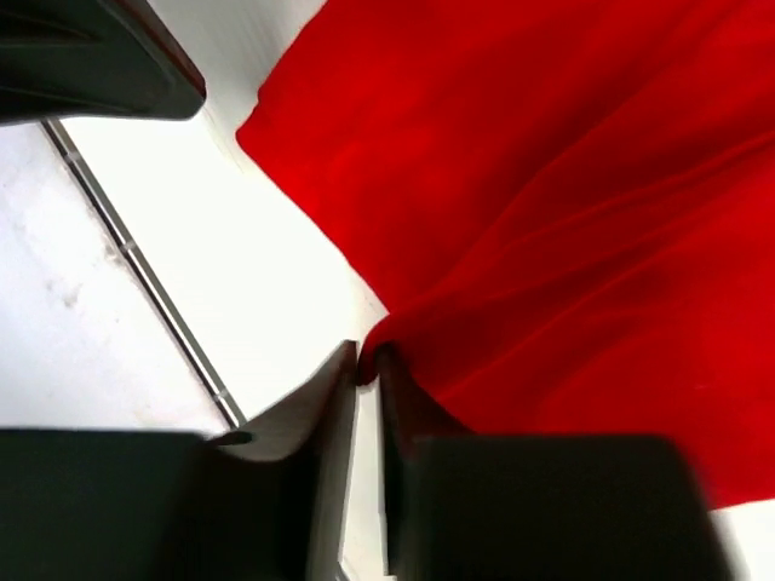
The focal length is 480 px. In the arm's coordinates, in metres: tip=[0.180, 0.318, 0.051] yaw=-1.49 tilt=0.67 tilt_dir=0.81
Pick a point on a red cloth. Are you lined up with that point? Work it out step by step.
Red cloth: pixel (541, 176)
Going straight down, the gripper lands at: (414, 309)
Offset right in the image ≈ 0.040 m
Offset up in the image ≈ 0.053 m
Image right, in the arm's axes = (cos(yaw), sin(yaw)) = (cos(-1.49), sin(-1.49)) = (0.081, -0.997)
Image up, in the arm's axes = (-sin(yaw), cos(yaw)) = (0.997, 0.081)
Move = offset right × image right + offset up × image up = 0.040 × (0.081, -0.997) + 0.053 × (0.997, 0.081) = (0.056, -0.036) m
New position = tip + move = (0.180, 0.318) + (0.056, -0.036) = (0.236, 0.282) m
Length of the move = √(0.056² + (-0.036)²) = 0.067 m
Lined up (within 0.02 m)? 0.067 ≥ 0.02, so no
